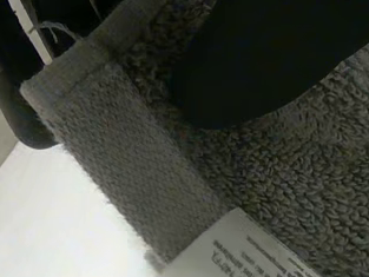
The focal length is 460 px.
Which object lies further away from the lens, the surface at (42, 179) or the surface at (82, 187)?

the surface at (42, 179)

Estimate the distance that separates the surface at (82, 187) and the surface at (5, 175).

approximately 22.3 cm

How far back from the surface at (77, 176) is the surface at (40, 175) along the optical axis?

approximately 6.7 cm

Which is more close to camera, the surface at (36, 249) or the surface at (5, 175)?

the surface at (36, 249)

